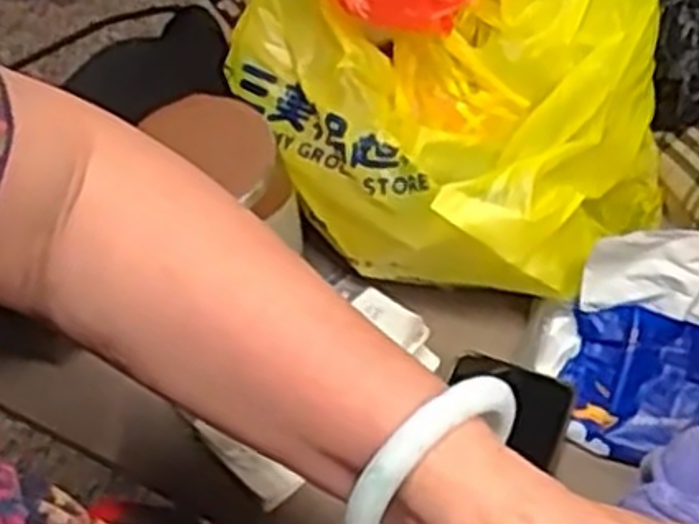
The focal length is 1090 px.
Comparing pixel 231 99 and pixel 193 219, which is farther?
pixel 231 99

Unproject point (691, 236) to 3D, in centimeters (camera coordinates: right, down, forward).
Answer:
(19.2, -1.4, 60.0)

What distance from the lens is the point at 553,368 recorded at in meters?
0.645

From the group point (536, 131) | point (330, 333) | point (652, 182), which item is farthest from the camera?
point (652, 182)

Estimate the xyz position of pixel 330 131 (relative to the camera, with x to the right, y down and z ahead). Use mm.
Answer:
(-10, -77, 643)

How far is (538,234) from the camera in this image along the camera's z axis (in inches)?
23.91

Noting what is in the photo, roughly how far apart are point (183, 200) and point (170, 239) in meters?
0.019

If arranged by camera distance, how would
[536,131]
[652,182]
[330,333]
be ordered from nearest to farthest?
[330,333]
[536,131]
[652,182]

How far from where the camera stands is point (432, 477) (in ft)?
1.076

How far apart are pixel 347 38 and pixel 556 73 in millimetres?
128

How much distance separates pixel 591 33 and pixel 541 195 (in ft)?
0.404

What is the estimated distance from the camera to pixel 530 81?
2.171ft

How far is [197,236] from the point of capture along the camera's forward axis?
1.235 ft

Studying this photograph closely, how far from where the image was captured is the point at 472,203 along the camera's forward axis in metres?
0.599

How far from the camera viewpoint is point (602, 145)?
66.1 cm

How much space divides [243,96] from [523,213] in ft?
0.661

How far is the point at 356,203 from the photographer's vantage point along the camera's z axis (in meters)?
0.641

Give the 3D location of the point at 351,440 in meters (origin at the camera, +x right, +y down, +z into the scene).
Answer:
(0.001, 0.057, 0.348)

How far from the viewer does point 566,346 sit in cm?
64.7

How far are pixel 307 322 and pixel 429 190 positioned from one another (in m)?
0.248

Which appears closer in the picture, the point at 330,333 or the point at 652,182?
the point at 330,333

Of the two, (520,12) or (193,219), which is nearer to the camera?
(193,219)

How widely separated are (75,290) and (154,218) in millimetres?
36
